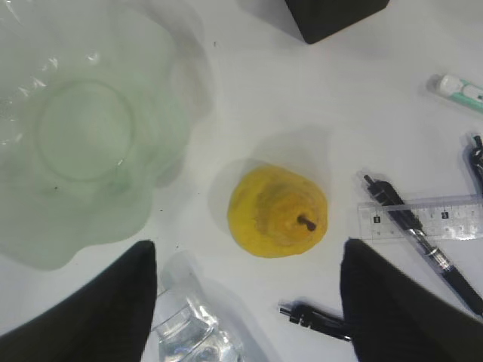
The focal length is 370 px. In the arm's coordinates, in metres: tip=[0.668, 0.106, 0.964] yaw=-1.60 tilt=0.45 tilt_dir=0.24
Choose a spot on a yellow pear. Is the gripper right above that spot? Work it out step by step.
Yellow pear: pixel (277, 211)
Going straight down, the gripper lands at: (268, 230)
Gap right in the picture ~ 0.006 m
Gap up in the picture ~ 0.012 m
Picture right, in the arm's axes = (cos(yaw), sin(yaw)) = (cos(-1.60), sin(-1.60)) = (-0.029, -1.000)
Picture up, in the arm's axes = (-sin(yaw), cos(yaw)) = (1.000, -0.029)
Move = gap right * picture right + gap up * picture up = 0.006 * (-0.029, -1.000) + 0.012 * (1.000, -0.029) = (0.012, -0.006) m
Goal = tip + move = (0.668, 0.106) + (0.012, -0.006) = (0.680, 0.100) m
Distance to move = sqrt(0.012**2 + (-0.006)**2) = 0.013 m
Lined up (within 0.02 m)? 0.013 < 0.02, so yes
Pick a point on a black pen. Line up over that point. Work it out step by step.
Black pen: pixel (381, 190)
Going straight down, the gripper lands at: (268, 230)
Gap right in the picture ~ 0.085 m
Gap up in the picture ~ 0.027 m
Picture right, in the arm's axes = (cos(yaw), sin(yaw)) = (cos(-1.60), sin(-1.60)) = (-0.029, -1.000)
Picture up, in the arm's axes = (-sin(yaw), cos(yaw)) = (1.000, -0.029)
Move = gap right * picture right + gap up * picture up = 0.085 * (-0.029, -1.000) + 0.027 * (1.000, -0.029) = (0.025, -0.086) m
Goal = tip + move = (0.668, 0.106) + (0.025, -0.086) = (0.693, 0.020) m
Distance to move = sqrt(0.025**2 + (-0.086)**2) = 0.090 m
Lined up already (within 0.02 m)? 0.090 >= 0.02, so no
